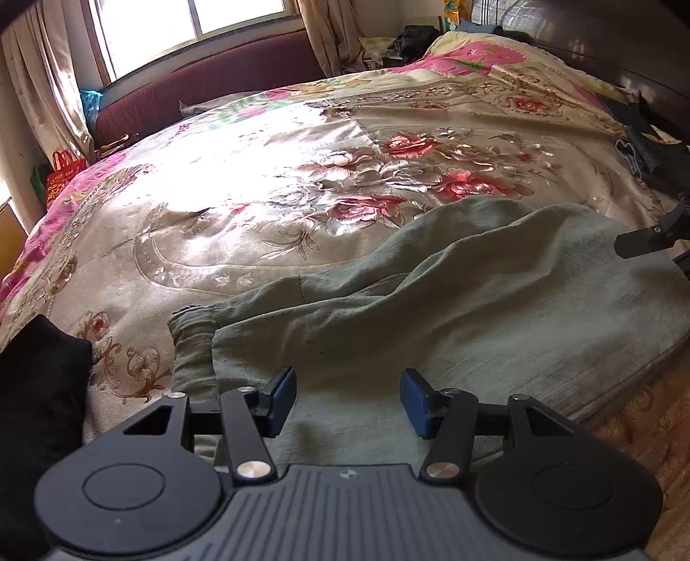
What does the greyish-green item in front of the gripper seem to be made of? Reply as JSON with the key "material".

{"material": "fabric"}

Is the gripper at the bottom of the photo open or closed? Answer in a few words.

It is open.

How far does the surface at x=177, y=248 lie from the point of view of this shot in cm? No need to be exact. Don't use digits.

thirty-three centimetres

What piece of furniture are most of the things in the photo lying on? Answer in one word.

Bed

What distance is the maroon padded bench @ x=207, y=86 from the camera at in cm? No need to be exact. Don't use digits.

one hundred fifty-eight centimetres

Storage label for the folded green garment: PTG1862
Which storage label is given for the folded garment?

The storage label for the folded garment is PTG1862.

